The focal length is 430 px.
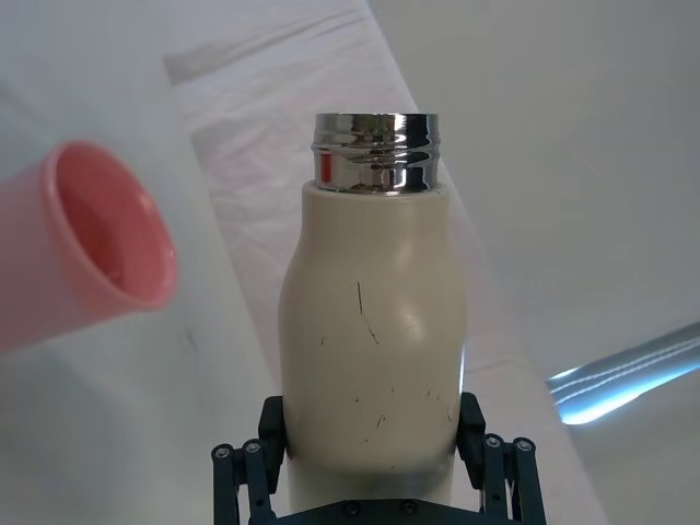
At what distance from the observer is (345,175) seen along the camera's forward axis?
0.123 m

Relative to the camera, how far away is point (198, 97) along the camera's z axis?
643 millimetres

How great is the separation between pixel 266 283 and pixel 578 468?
1.482 feet

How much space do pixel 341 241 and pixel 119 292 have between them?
0.077 m

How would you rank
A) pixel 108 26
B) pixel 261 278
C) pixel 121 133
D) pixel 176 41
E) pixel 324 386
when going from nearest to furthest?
pixel 324 386
pixel 121 133
pixel 108 26
pixel 261 278
pixel 176 41

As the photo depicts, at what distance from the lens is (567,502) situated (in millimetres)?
503

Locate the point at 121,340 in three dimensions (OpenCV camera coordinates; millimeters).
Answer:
(-145, 45, 268)

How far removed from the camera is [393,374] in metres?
0.133

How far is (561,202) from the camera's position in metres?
0.788

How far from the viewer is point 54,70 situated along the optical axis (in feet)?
1.041

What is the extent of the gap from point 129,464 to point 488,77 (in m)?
0.825

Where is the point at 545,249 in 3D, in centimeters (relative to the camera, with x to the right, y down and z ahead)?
(35.4, -3.6, 79.3)

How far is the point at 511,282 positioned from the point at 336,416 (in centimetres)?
73.0

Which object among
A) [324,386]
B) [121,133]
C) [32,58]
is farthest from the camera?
[121,133]

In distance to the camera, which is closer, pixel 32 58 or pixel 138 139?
pixel 32 58

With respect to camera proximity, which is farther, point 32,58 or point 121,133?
point 121,133

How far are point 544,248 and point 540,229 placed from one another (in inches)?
1.47

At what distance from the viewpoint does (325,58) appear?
24.80 inches

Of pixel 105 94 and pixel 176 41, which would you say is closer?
pixel 105 94

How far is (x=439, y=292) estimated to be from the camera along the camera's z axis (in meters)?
0.133

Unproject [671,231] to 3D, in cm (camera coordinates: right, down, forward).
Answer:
(56.3, -6.8, 75.7)

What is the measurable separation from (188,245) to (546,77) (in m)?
0.713

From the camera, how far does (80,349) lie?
22.9 cm
